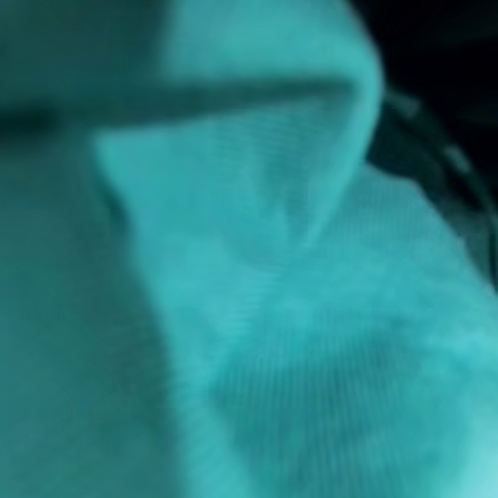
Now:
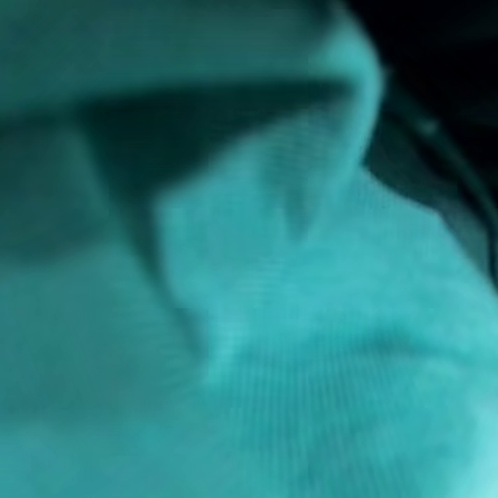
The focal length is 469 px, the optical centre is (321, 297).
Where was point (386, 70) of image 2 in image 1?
moved
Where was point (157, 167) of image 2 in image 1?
moved
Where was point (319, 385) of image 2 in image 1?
moved
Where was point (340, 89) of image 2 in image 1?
moved
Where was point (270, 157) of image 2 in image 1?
moved
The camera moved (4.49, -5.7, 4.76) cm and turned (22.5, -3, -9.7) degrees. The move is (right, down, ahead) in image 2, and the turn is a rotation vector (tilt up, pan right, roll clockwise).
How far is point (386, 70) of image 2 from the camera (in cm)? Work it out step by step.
In image 1: it moved, so can't triangulate
Estimated depth ≈ 7.7 cm
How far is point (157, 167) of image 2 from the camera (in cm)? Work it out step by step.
In image 1: it moved, so can't triangulate
Estimated depth ≈ 6.0 cm
